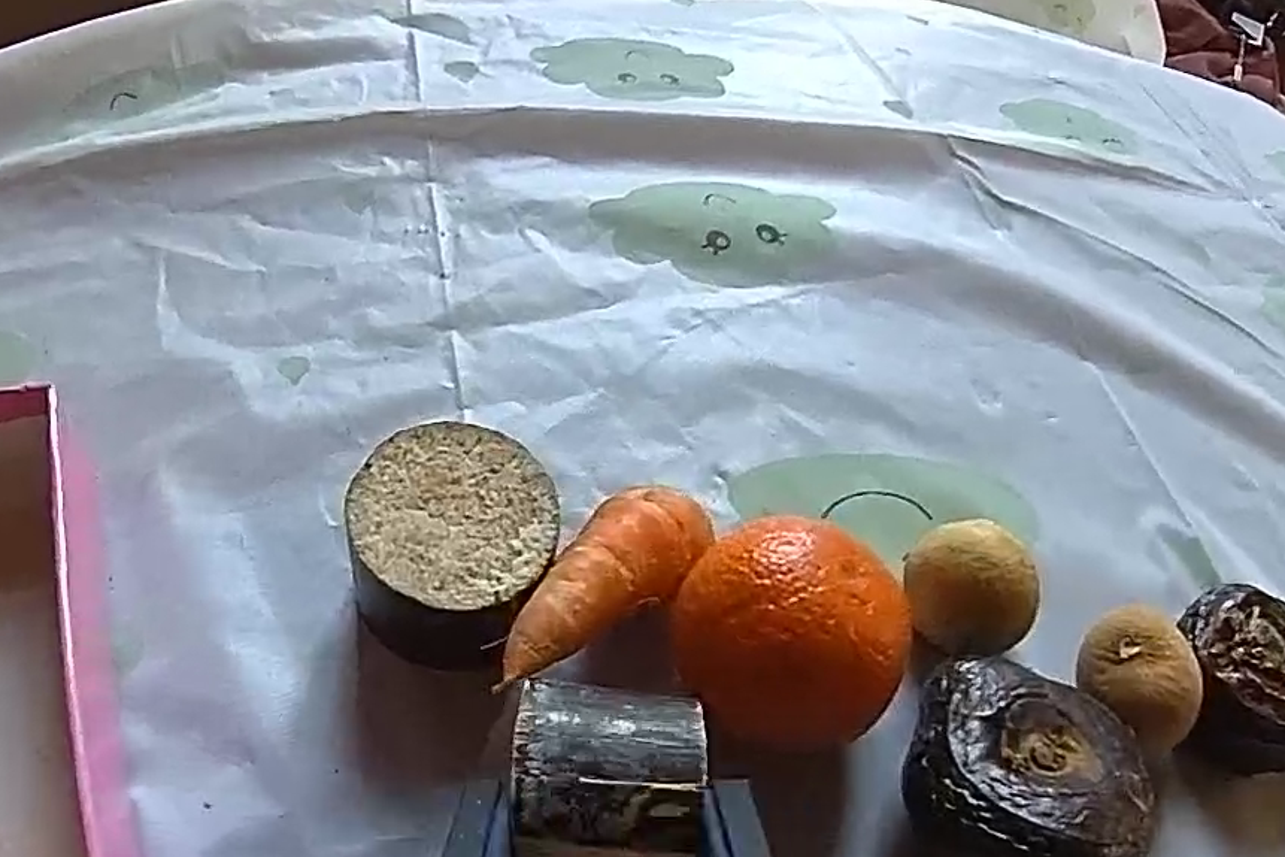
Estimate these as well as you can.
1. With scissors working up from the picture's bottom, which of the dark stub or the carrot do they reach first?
The dark stub.
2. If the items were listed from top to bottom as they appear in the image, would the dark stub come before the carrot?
No.
